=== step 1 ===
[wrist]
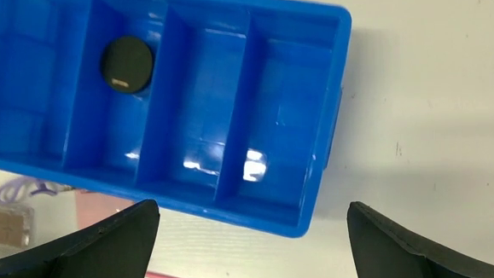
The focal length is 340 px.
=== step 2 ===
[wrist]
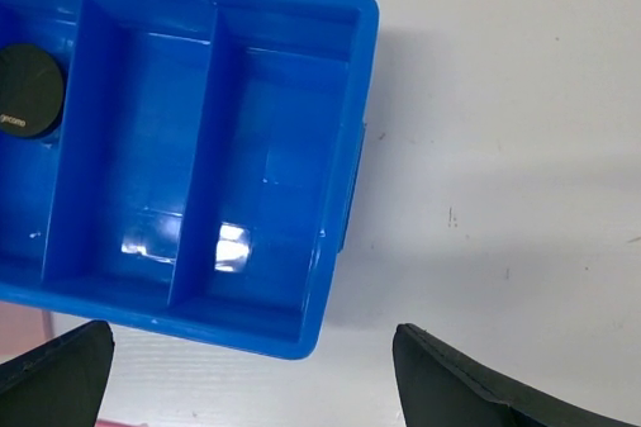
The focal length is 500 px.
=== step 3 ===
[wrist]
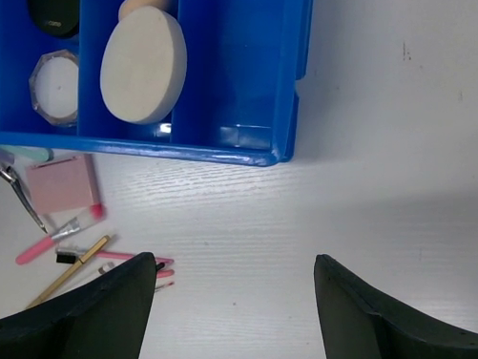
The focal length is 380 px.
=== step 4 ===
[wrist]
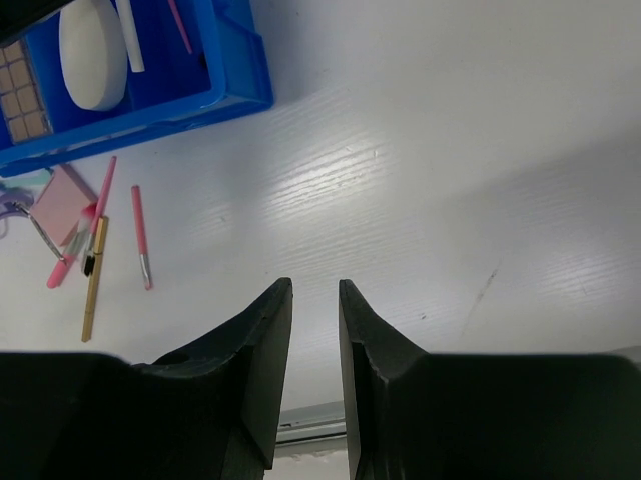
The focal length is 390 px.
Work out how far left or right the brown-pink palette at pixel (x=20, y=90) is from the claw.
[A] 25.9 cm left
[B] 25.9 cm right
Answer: A
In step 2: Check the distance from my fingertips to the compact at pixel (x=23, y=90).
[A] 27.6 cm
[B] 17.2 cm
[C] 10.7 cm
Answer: A
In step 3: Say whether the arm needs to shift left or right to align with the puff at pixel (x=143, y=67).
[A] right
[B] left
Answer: B
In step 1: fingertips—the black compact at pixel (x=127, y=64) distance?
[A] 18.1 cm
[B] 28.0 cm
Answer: B
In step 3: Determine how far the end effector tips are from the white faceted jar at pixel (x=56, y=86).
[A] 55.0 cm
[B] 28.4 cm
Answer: B
